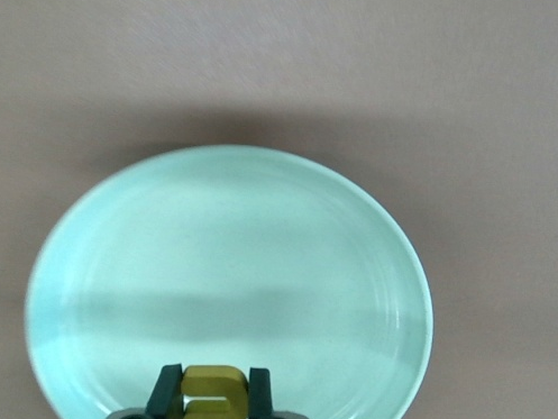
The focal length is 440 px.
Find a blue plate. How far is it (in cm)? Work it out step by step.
Pixel: (237, 256)
Edge pixels: (28, 291), (428, 291)
Apparent size = 428 - 28 = 400 px
True size ≈ 18.6 cm
Depth = focal length * true size / apparent size = 440 * 18.6 / 400 = 20.5 cm
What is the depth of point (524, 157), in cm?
20.7
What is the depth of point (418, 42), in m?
0.191
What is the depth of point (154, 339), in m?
0.226
